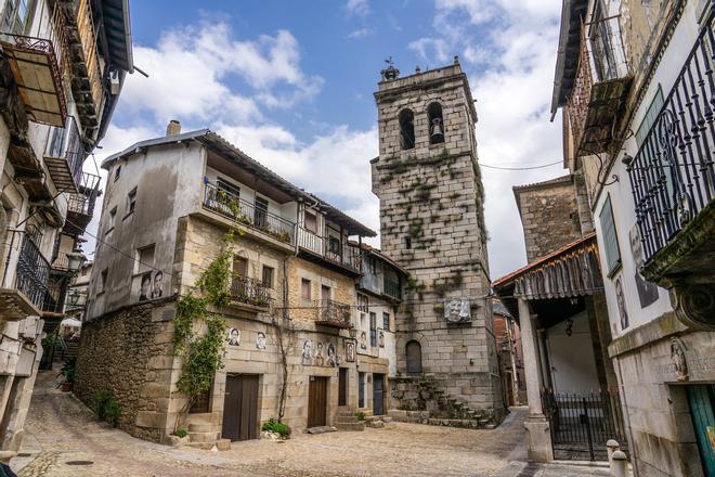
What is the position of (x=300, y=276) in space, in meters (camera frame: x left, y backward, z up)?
(2.19, -17.36, -1.48)

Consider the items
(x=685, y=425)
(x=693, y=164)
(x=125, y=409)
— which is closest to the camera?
(x=693, y=164)

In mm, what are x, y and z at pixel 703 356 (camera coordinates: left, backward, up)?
(-3391, -4418, -1152)

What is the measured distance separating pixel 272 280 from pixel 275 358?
2.71 meters

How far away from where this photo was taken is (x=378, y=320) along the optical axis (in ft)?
73.2

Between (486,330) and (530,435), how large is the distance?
12.0m

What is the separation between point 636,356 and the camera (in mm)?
6730

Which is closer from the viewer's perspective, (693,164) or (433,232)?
(693,164)

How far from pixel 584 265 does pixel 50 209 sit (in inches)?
457

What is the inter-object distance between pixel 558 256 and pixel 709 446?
6.31m

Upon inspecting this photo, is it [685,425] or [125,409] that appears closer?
[685,425]

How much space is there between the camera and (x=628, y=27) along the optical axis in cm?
595

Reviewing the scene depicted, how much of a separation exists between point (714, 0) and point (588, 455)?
10.6 metres

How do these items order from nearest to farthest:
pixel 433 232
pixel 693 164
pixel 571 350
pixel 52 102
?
pixel 693 164 → pixel 52 102 → pixel 571 350 → pixel 433 232

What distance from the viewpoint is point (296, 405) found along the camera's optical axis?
15609mm

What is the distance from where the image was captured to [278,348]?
15.5 m

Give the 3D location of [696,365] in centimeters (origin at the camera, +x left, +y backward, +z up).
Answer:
(-343, -457, -129)

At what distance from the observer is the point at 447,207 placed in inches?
948

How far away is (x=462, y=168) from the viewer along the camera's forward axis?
2431cm

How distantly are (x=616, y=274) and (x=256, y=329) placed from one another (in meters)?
10.7

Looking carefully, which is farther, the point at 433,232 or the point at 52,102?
the point at 433,232

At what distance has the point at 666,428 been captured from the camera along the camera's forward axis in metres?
5.59

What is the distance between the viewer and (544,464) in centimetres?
1006
